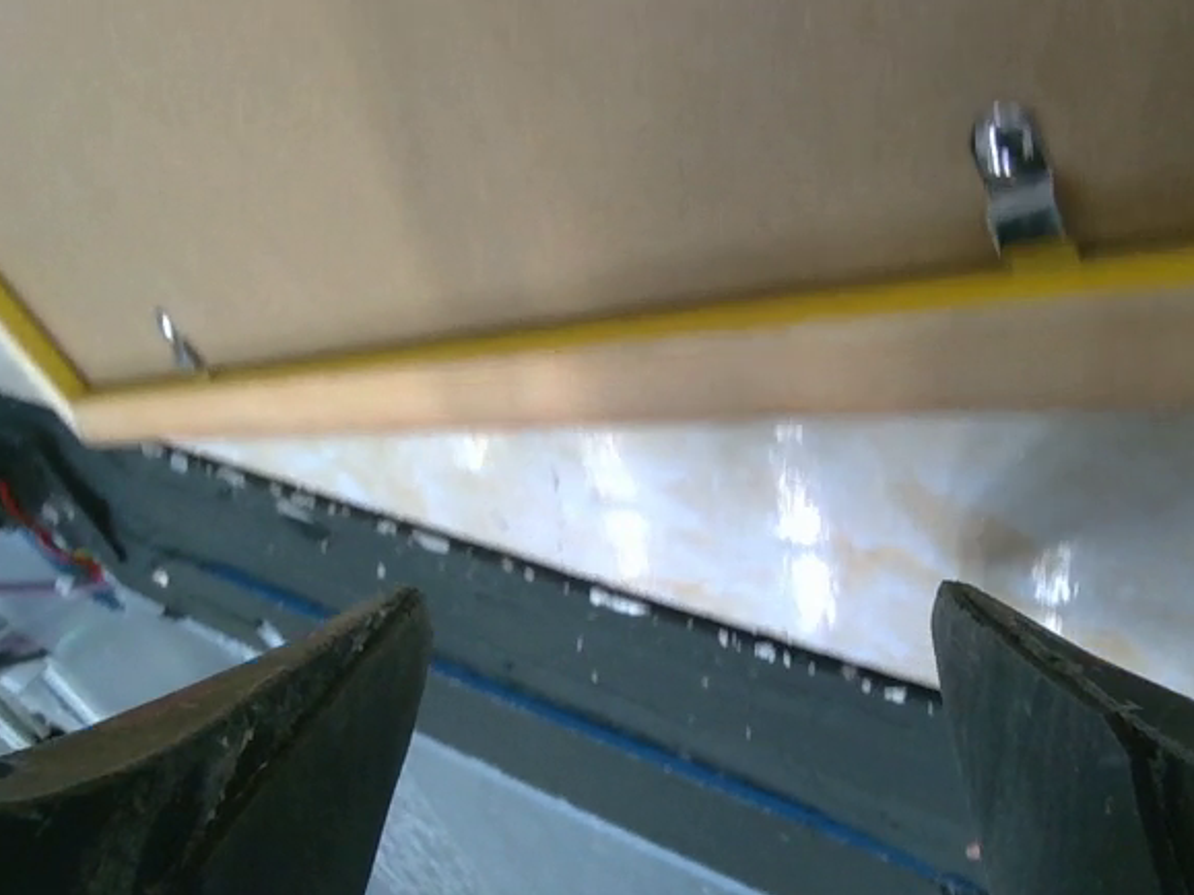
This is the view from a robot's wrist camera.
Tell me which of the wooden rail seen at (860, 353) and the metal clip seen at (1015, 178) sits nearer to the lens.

the metal clip

